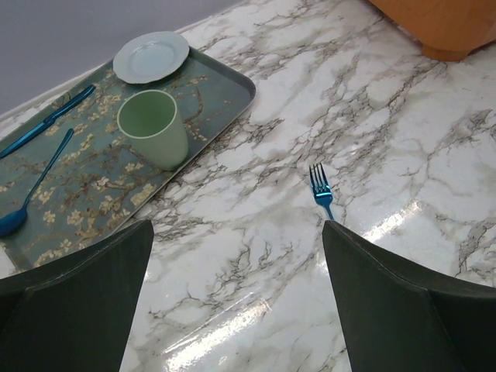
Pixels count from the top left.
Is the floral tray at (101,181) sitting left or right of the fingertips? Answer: Left for the floral tray at (101,181).
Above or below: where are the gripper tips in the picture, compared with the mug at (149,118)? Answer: The gripper tips appear below the mug at (149,118) in the picture.
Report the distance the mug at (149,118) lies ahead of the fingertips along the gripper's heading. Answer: Still 0.266 meters.
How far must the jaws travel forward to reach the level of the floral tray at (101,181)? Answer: 0.232 meters along the approach axis.
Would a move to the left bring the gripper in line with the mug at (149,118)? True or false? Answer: true
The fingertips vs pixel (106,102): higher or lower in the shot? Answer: In the shot, the fingertips appear lower than pixel (106,102).
